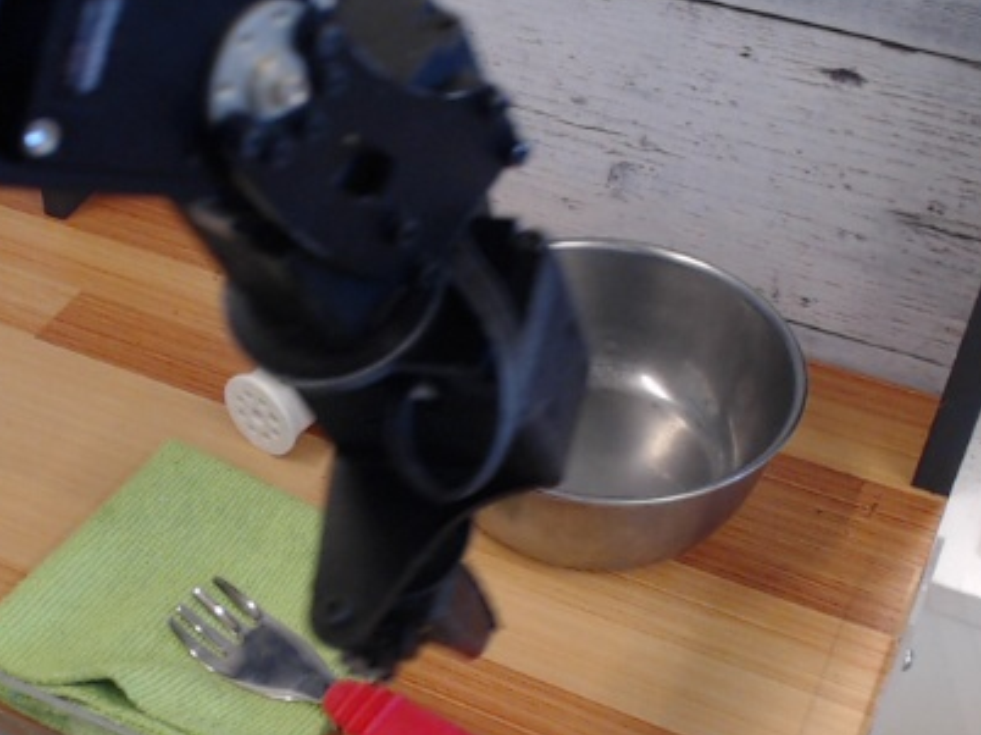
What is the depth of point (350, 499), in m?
0.285
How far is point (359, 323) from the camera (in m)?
0.240
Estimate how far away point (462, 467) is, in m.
0.281
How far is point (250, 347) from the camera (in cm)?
25.0
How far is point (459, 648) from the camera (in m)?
0.306
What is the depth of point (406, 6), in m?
0.226
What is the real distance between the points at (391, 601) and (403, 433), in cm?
3.5
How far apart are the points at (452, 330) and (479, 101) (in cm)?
3.9
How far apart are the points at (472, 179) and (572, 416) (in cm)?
6.1
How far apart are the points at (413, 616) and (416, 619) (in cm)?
0.1
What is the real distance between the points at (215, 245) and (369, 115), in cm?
4.5
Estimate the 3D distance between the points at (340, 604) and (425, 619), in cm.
1.9
